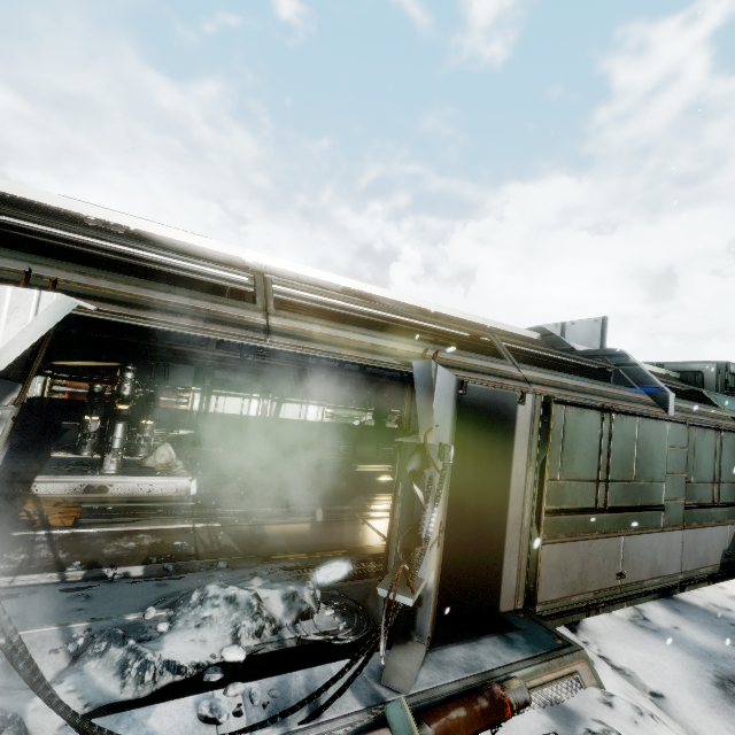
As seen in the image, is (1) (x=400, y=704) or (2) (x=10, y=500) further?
(2) (x=10, y=500)

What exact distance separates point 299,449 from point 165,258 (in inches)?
339

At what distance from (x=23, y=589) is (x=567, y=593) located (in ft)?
22.2

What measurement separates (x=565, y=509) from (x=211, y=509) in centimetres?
683

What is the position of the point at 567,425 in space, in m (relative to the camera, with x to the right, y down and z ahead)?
(2.63, 0.76, 4.83)

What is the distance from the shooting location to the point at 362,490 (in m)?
10.5

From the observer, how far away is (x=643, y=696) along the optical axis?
3.88 meters

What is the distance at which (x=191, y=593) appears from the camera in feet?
12.5

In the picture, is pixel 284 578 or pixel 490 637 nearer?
pixel 490 637

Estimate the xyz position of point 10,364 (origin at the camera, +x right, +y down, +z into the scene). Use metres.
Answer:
(-2.47, -0.02, 2.54)

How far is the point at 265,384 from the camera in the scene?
11180 millimetres

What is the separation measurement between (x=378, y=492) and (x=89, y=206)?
9.11m

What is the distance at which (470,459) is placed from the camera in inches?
167

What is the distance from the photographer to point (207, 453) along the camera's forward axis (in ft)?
31.3

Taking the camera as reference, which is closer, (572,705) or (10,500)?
(572,705)

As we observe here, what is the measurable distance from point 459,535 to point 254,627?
7.51 feet

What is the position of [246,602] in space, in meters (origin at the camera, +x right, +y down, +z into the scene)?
(-1.19, 2.31, 3.61)

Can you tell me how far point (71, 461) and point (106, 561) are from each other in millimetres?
4743

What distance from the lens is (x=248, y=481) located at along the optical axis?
9.22m

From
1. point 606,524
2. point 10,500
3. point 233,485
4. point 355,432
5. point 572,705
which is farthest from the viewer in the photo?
point 355,432

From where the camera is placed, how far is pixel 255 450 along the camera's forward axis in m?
10.9

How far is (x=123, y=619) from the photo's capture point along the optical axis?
3488 mm

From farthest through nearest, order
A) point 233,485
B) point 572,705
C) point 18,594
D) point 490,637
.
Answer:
point 233,485 → point 18,594 → point 490,637 → point 572,705
